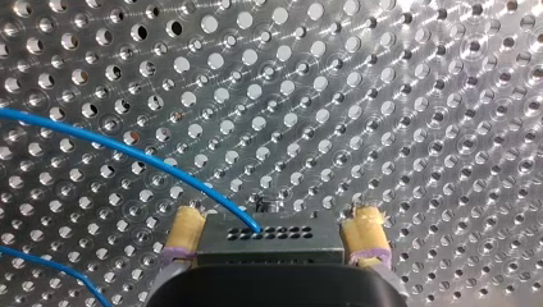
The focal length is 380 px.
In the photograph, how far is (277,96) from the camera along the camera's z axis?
233 mm

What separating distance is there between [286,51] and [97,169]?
0.139 m

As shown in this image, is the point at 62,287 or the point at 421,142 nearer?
the point at 421,142

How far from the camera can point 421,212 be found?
263 mm

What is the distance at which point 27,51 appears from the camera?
220mm

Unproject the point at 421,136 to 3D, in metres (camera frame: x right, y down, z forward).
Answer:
(0.094, -0.018, 0.244)

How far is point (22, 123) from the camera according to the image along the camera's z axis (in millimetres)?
235

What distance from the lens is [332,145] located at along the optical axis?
24.4cm

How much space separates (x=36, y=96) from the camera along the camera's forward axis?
0.229 metres

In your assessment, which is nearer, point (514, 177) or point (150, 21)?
point (150, 21)

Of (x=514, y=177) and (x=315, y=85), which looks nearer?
(x=315, y=85)

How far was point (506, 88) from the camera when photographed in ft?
0.769

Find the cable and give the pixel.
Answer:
[128,150]

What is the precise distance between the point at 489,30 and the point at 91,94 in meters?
0.235

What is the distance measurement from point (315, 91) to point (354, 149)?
4.5 centimetres

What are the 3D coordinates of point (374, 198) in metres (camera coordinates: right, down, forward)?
(0.068, 0.023, 0.259)

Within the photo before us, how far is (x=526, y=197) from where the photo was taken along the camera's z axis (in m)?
0.261
